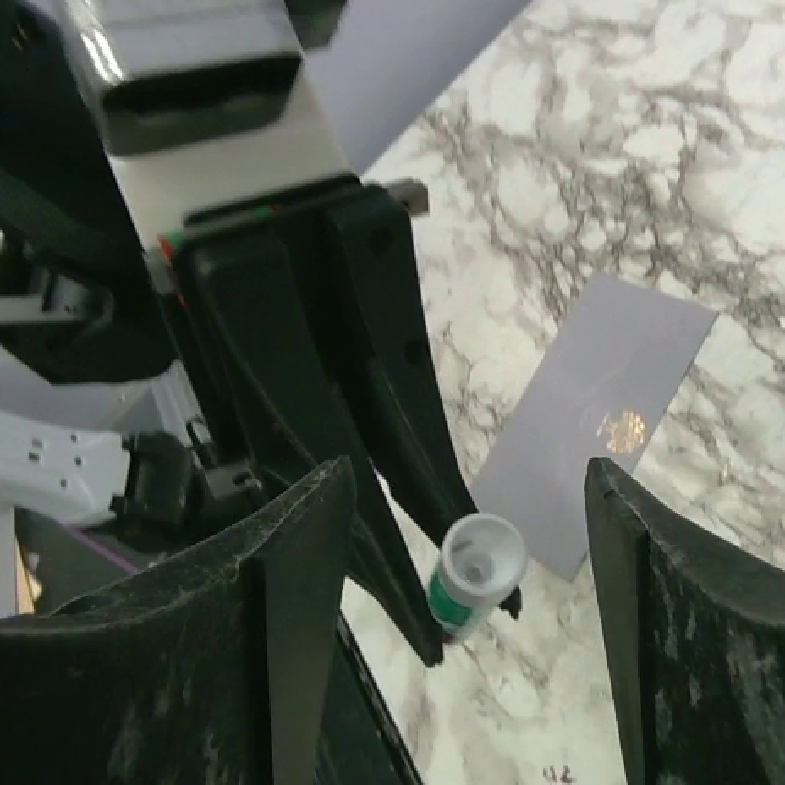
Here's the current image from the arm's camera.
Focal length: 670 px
**the glue stick near [479, 569] or the grey envelope near [596, 400] closer to fingers
Tell me briefly.**
My pick is the glue stick.

